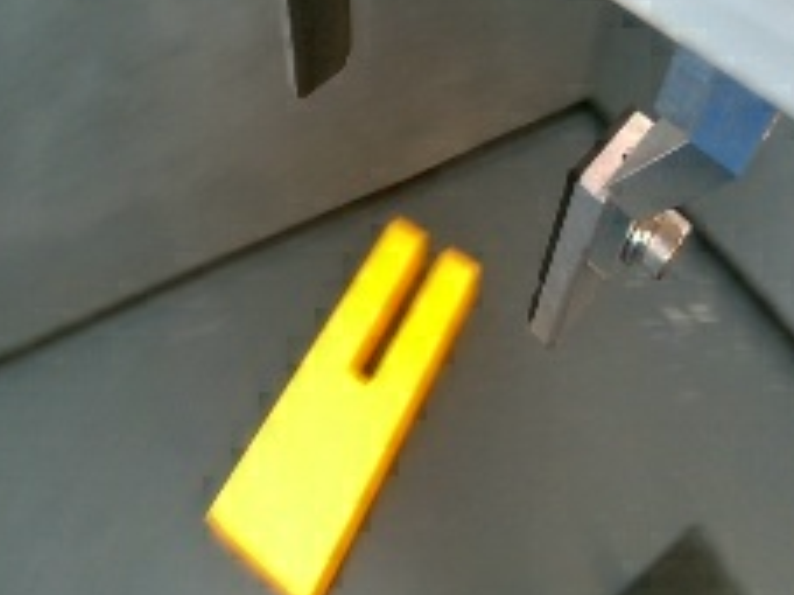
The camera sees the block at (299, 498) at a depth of 9.1 in.
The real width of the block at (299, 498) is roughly 2.1 in.
